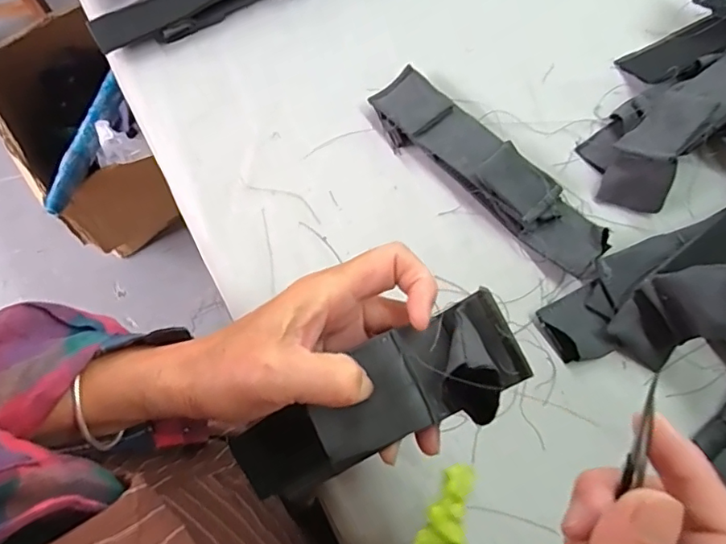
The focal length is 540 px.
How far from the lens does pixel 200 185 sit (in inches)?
15.61

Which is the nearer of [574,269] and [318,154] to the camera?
[574,269]

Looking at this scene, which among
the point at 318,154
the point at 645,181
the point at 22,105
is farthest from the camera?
the point at 22,105

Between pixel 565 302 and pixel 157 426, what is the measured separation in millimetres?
281

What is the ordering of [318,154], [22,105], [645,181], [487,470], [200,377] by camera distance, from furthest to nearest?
[22,105] > [318,154] > [645,181] > [487,470] > [200,377]

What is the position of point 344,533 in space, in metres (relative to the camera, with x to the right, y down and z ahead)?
(-0.011, 0.153, 0.316)

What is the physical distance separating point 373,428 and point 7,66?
1274 millimetres

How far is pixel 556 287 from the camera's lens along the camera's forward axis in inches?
14.27

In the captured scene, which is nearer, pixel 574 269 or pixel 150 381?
pixel 150 381

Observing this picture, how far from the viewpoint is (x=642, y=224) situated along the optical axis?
1.234ft

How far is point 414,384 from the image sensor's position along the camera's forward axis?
0.806 feet

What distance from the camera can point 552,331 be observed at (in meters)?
0.35

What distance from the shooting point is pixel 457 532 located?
0.24m

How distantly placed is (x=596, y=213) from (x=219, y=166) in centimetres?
27.4

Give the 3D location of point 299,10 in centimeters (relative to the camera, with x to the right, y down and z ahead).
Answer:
(-5.5, -22.5, 46.3)

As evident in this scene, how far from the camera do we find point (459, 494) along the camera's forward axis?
24.2 cm

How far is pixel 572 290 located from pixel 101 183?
0.89m

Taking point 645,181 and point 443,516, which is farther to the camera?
point 645,181

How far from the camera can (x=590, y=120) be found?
408 mm

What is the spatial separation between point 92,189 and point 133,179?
73 mm

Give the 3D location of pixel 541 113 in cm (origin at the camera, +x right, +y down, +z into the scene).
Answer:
(13.5, -12.1, 40.9)

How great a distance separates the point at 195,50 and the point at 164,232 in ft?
2.59

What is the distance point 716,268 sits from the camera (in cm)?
30.8
